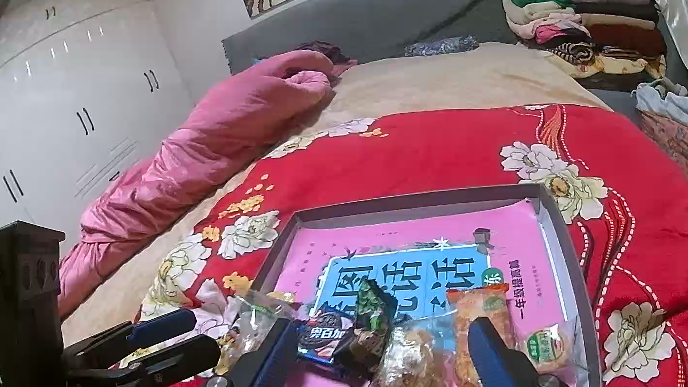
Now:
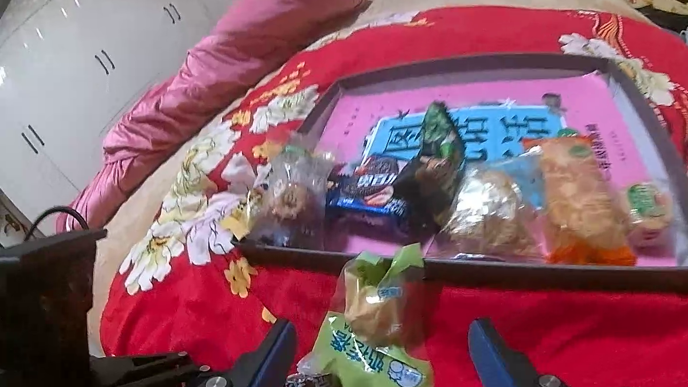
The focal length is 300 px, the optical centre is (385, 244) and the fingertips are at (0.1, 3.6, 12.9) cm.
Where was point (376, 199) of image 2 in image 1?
[325, 351]
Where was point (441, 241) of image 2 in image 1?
[374, 386]
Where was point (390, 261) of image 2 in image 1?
out of view
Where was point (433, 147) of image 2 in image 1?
[364, 319]
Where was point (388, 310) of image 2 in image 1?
out of view
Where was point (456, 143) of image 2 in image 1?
[383, 313]
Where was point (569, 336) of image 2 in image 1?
out of view
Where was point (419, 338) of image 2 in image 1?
out of view
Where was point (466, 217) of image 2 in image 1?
[390, 373]
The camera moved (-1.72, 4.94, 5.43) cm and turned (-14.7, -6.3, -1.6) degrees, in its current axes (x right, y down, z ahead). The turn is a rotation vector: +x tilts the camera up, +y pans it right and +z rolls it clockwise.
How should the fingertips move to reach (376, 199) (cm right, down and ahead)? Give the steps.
In image 1: (325, 351)
Lens distortion: too large to triangulate
Depth by eye ~ 17.6 cm
Right of the camera = (x - centre x) * depth / focal length = (376 - 385) * 17.6 / 300 = -0.5 cm
Down from the camera = (y - centre y) * depth / focal length = (199 - 244) * 17.6 / 300 = -2.6 cm
From the fingertips = (right, down, depth) - fingertips = (-0.5, -2.6, 17.6) - (0.1, 3.6, 12.9) = (-0.6, -6.2, 4.7) cm
If I closed now, would that point be between the fingertips? no
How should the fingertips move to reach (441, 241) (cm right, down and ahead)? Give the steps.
In image 1: (374, 386)
Lens distortion: too large to triangulate
Depth by eye ~ 15.8 cm
Right of the camera = (x - centre x) * depth / focal length = (441 - 385) * 15.8 / 300 = 2.9 cm
Down from the camera = (y - centre y) * depth / focal length = (241 - 244) * 15.8 / 300 = -0.2 cm
From the fingertips = (right, down, depth) - fingertips = (2.9, -0.2, 15.8) - (0.1, 3.6, 12.9) = (2.8, -3.8, 2.9) cm
If I closed now, would that point be between the fingertips? no
